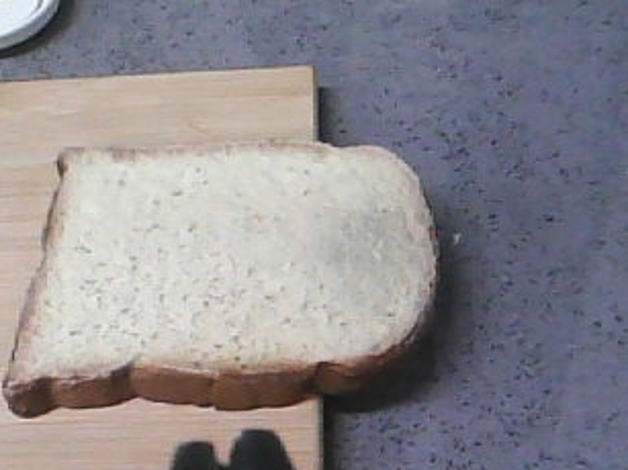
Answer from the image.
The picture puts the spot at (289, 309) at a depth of 33 centimeters.
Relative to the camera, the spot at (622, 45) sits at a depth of 45 centimeters.
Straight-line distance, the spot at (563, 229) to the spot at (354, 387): 12 centimeters.
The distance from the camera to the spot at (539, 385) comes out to 34 centimeters.
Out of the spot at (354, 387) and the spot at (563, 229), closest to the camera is the spot at (354, 387).
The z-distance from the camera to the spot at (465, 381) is 34 centimeters.
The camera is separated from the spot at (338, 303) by 33 centimeters.
